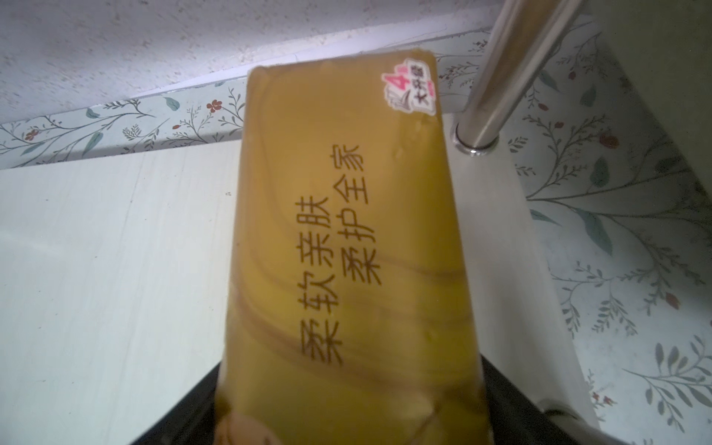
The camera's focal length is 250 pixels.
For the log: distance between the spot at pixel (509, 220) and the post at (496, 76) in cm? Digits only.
7.6

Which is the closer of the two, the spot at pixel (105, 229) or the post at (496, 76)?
post at (496, 76)

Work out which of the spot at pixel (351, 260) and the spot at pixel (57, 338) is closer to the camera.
spot at pixel (351, 260)

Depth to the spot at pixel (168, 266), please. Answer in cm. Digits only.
16.3

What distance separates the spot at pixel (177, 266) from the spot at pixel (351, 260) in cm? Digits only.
14.8

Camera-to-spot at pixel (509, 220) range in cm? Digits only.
15.2

